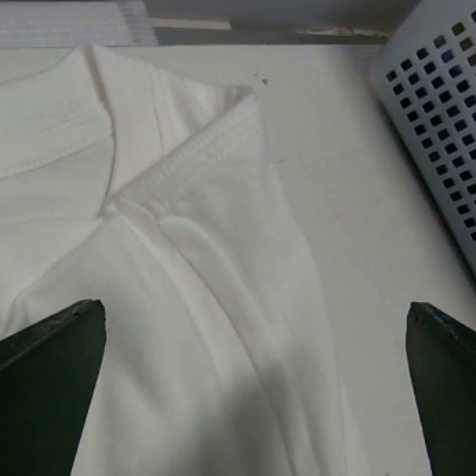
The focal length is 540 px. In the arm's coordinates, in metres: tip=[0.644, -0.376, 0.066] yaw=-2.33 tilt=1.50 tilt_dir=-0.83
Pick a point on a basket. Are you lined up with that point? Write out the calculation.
Basket: pixel (469, 101)
Where the gripper would land if lowered straight down: (162, 354)
Error right in the picture ≈ 0.157 m
Error up in the picture ≈ 0.197 m
Picture right, in the arm's axes = (cos(yaw), sin(yaw)) = (cos(-2.33), sin(-2.33)) = (-0.688, -0.725)
Picture up, in the arm's axes = (-sin(yaw), cos(yaw)) = (0.725, -0.688)
Move = error right × picture right + error up × picture up = 0.157 × (-0.688, -0.725) + 0.197 × (0.725, -0.688) = (0.035, -0.249) m
Target = tip + move = (0.644, -0.376) + (0.035, -0.249) = (0.679, -0.625) m
Length of the move = √(0.035² + (-0.249)²) = 0.251 m
Lined up (within 0.02 m)? 0.251 ≥ 0.02, so no
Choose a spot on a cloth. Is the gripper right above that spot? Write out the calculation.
Cloth: pixel (130, 192)
Where the gripper would land if lowered straight down: (162, 354)
Error right in the picture ≈ -0.023 m
Error up in the picture ≈ 0.052 m
Picture right, in the arm's axes = (cos(yaw), sin(yaw)) = (cos(-2.33), sin(-2.33)) = (-0.688, -0.725)
Picture up, in the arm's axes = (-sin(yaw), cos(yaw)) = (0.725, -0.688)
Move = error right × picture right + error up × picture up = -0.023 × (-0.688, -0.725) + 0.052 × (0.725, -0.688) = (0.054, -0.019) m
Target = tip + move = (0.644, -0.376) + (0.054, -0.019) = (0.698, -0.395) m
Length of the move = √(0.054² + (-0.019)²) = 0.057 m
Lined up (within 0.02 m)? 0.057 ≥ 0.02, so no
